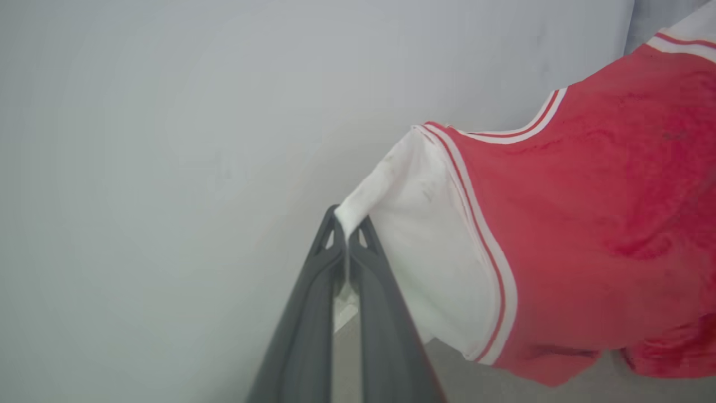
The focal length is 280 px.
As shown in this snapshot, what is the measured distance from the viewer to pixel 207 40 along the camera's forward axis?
1.007 feet

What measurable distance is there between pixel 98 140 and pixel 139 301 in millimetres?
233

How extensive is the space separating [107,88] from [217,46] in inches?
5.01

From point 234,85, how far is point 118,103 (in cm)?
12.7

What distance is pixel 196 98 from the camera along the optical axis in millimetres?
328

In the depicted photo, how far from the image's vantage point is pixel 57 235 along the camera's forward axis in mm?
326

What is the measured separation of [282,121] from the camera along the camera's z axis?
0.383 metres

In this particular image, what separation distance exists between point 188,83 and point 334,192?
24.9cm

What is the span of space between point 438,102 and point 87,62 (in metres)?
0.464

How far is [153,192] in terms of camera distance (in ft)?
1.159

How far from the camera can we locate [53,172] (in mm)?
296

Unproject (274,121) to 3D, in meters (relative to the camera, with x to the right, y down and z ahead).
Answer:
(-0.113, -0.099, 0.378)

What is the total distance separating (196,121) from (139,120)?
2.37 inches

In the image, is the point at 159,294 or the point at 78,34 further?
the point at 159,294

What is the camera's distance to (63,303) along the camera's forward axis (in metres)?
0.362

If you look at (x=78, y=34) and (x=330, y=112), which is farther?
(x=330, y=112)

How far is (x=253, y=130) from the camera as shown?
1.216ft

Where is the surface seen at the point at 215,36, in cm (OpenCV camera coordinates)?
(-16.2, -18.0, 30.8)

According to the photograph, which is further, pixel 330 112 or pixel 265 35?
pixel 330 112

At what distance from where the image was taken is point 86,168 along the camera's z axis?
309mm

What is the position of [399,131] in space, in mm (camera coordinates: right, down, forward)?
(73, -103, 463)
